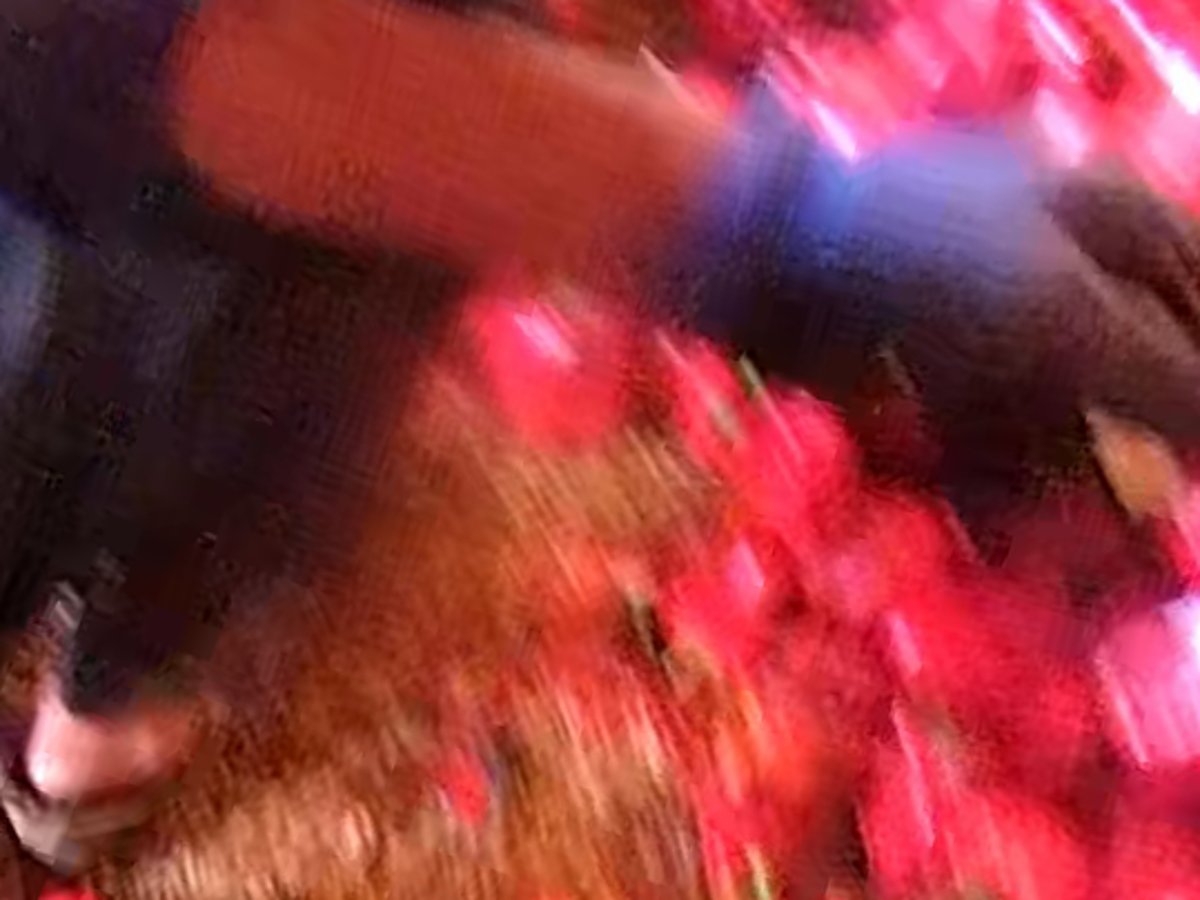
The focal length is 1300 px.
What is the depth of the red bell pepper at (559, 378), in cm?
86.1
